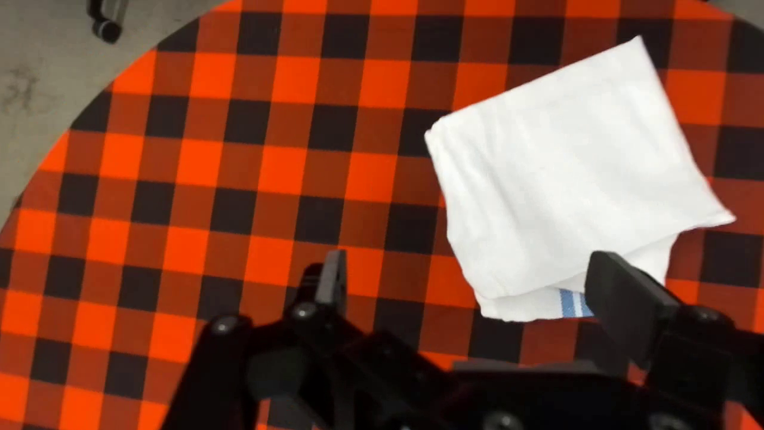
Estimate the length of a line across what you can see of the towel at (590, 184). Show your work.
Real size ≈ 19.2 cm
Edge pixels: (451, 242), (687, 144)
Size in pixels = √((687 − 451)² + (242 − 144)²) = 256 px
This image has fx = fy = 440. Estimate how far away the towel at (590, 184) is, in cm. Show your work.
Depth = focal length × real size / size in pixels = 440 × 19.2 / 256 = 33.0 cm
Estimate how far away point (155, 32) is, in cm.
132.1
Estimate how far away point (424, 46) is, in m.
0.384
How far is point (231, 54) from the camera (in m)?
0.414
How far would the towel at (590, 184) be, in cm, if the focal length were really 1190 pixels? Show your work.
Depth = focal length × real size / size in pixels = 1190 × 19.2 / 256 = 89.2 cm
